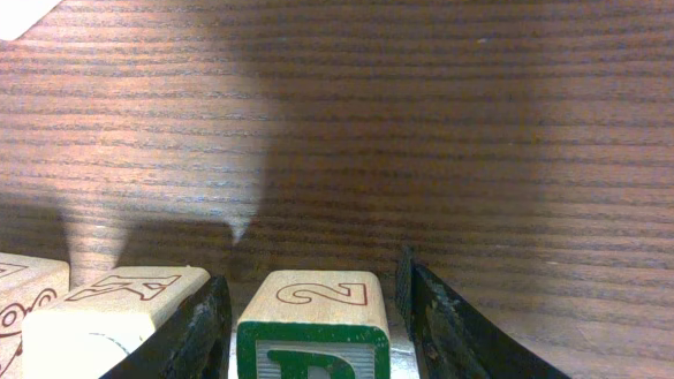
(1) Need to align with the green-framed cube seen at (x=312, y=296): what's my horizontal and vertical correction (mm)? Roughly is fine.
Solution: right by 1 / up by 12
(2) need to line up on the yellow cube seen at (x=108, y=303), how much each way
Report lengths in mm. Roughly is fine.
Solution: left by 43 / up by 11
